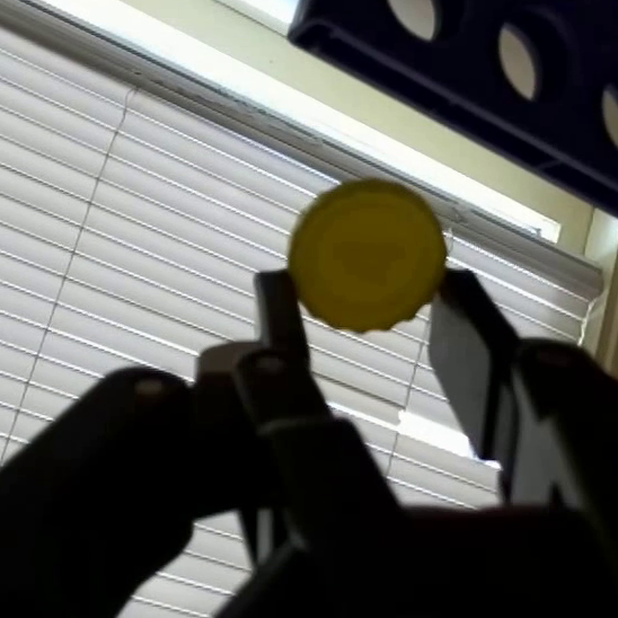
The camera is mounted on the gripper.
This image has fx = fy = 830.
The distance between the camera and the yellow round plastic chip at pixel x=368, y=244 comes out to 159 millimeters.
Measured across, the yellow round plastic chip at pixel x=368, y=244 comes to 30 millimeters.
